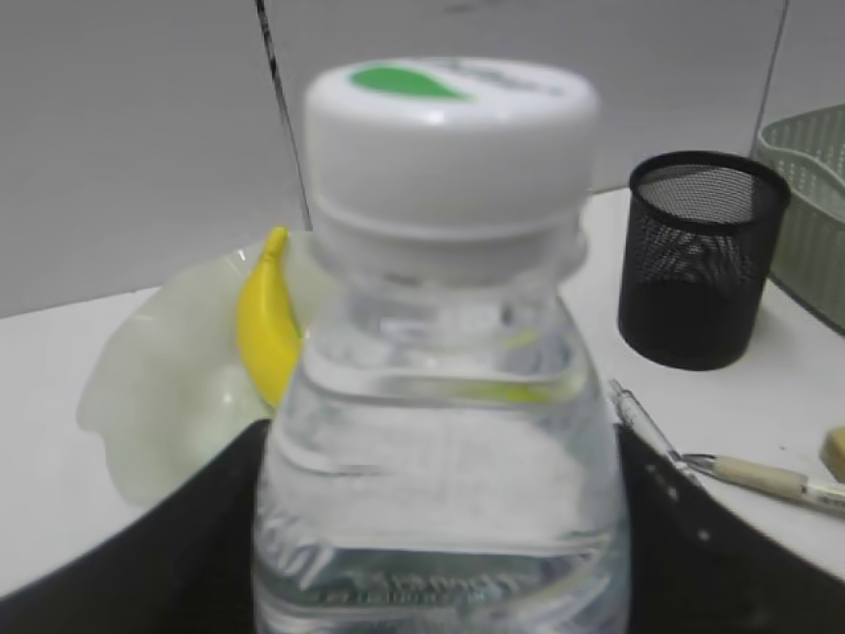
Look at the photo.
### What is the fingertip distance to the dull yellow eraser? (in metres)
roughly 0.273m

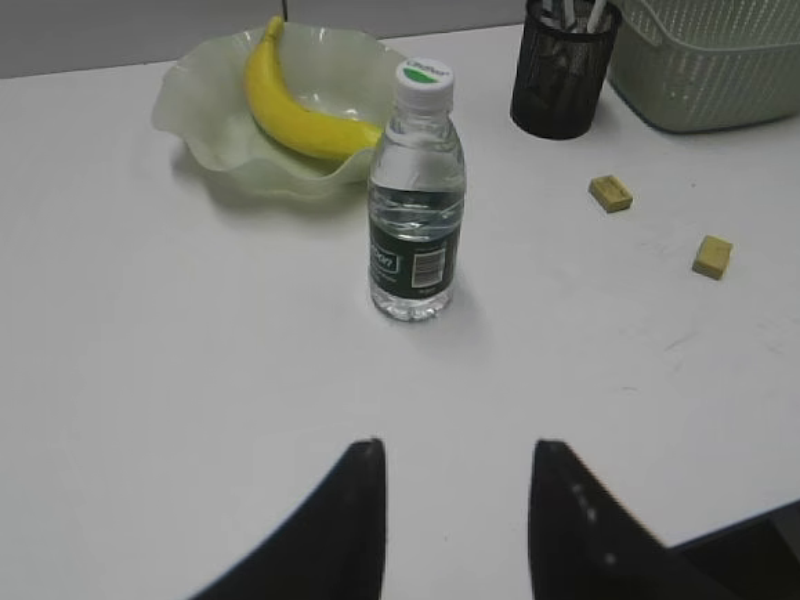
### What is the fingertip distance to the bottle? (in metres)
roughly 0.278m

